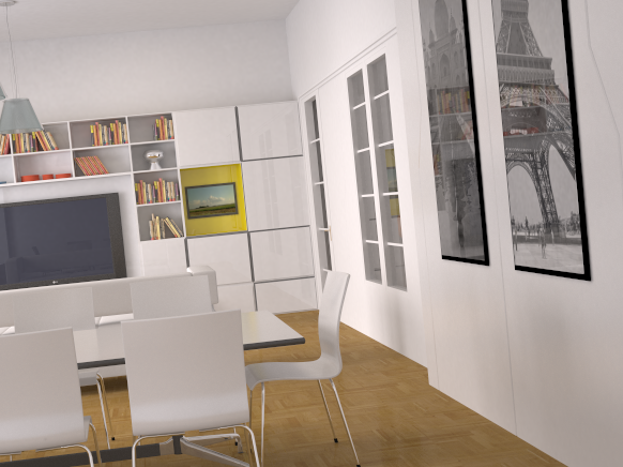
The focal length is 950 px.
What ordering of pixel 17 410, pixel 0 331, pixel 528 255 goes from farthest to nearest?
pixel 0 331
pixel 528 255
pixel 17 410

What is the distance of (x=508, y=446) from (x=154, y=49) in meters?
7.74

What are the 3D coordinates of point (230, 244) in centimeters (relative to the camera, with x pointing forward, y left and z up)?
(1107, 95, -13)

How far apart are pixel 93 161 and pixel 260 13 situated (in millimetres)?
2577

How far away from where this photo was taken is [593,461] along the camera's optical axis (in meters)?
4.16

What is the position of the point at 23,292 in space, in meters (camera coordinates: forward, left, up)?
(6.97, 2.16, -0.45)

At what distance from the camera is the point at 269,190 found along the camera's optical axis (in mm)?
11133

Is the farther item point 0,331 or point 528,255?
point 0,331

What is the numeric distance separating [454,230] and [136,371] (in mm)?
2485

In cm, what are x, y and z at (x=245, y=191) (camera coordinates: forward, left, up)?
(1109, 77, 49)

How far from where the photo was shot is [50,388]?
12.0 feet

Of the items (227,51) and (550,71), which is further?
(227,51)

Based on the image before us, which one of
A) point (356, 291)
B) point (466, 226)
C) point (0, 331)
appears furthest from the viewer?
point (356, 291)

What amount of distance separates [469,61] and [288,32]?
6.56 metres

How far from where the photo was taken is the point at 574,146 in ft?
13.2

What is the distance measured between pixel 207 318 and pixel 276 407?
260cm

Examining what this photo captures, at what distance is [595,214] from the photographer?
3.92m

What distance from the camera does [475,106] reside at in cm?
511

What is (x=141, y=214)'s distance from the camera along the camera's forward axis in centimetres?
1117

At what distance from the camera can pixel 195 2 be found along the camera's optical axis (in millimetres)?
10000

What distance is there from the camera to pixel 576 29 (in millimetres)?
3926

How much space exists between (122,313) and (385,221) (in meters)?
2.33

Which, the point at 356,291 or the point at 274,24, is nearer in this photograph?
the point at 356,291
